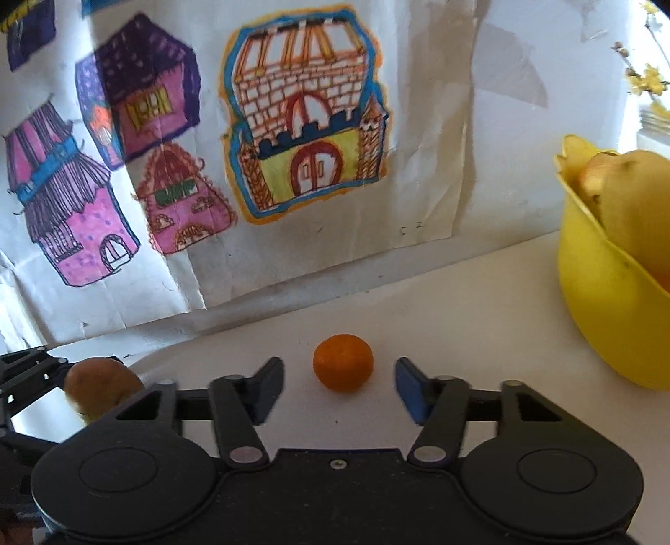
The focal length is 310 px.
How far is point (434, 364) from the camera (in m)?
0.178
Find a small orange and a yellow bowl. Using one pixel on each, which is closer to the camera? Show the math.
Small orange: at (343, 362), depth ≈ 16.3 cm
Yellow bowl: at (602, 310), depth ≈ 12.8 cm
Depths: 12.8 < 16.3
Answer: yellow bowl
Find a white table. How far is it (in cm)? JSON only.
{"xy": [481, 302], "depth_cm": 20.3}
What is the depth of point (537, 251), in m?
0.227
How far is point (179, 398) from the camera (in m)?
0.079
